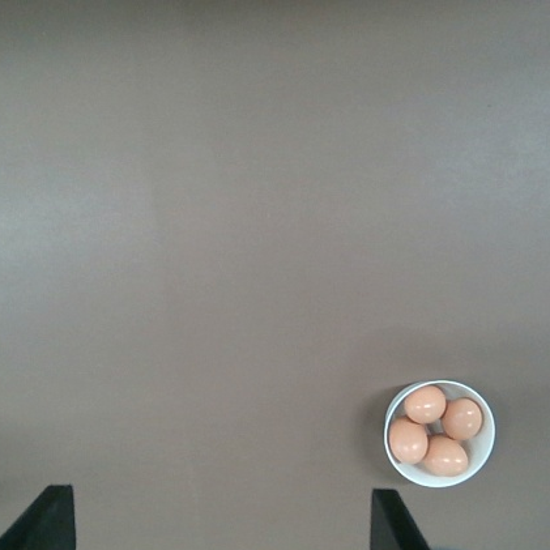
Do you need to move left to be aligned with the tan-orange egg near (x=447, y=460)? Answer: no
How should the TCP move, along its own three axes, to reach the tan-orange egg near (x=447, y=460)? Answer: 20.9 cm to the right, 13.3 cm down, 34.7 cm forward
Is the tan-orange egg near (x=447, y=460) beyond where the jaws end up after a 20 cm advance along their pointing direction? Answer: yes
